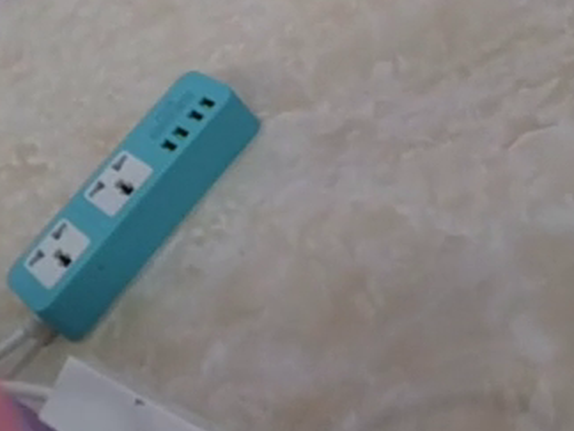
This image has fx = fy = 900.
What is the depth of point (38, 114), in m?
0.619
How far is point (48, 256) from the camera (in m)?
0.467
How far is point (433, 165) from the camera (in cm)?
42.9
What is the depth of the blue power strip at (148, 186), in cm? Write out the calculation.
Real span ≈ 15.4 cm
Edge pixels: (38, 313), (231, 92)
Span in the image = √((231 - 38)² + (313 - 92)²) = 293 px
Distance from the camera = focal length · real span / span in the image = 900 · 15.4 / 293 = 47.3 cm
